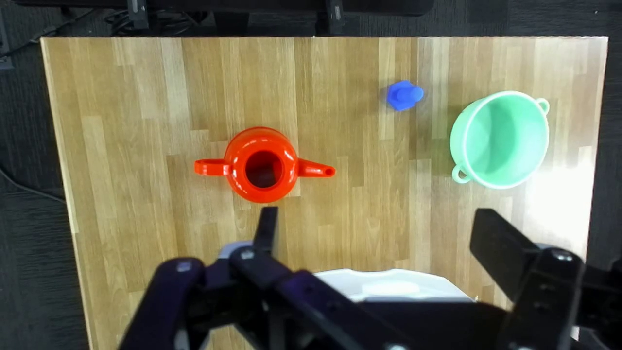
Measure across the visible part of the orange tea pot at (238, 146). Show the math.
Real size ~ 10.5 cm
Edge pixels: (247, 200), (283, 134)
Apparent size = sqrt((283 - 247)**2 + (200 - 134)**2) = 75 px
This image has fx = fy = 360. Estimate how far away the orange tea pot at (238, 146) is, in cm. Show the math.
Depth = focal length * real size / apparent size = 360 * 10.5 / 75 = 50.4 cm
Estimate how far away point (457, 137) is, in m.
0.58
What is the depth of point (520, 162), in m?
0.60
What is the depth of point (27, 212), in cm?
124.8
